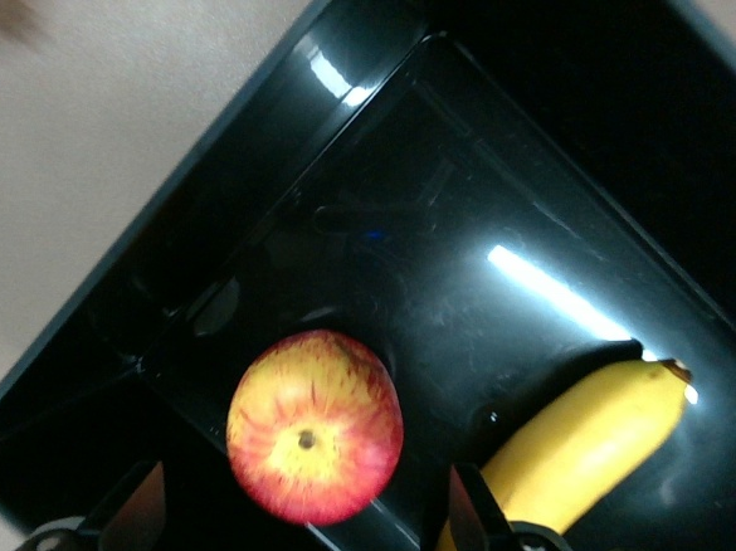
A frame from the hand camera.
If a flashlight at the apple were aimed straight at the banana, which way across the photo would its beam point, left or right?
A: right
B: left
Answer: A
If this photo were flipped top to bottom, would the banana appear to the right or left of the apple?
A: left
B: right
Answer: B
